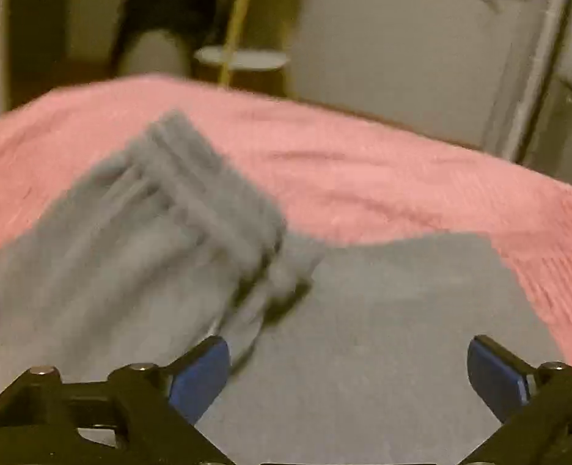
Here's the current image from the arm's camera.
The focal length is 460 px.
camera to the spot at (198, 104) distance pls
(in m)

0.700 meters.

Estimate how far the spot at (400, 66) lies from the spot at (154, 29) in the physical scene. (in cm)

113.1 centimeters.

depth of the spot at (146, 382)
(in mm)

91 millimeters.

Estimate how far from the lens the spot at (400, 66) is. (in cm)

195.1 centimeters.

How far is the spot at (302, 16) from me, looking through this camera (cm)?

199.6 centimeters.

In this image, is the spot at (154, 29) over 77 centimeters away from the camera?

Yep.

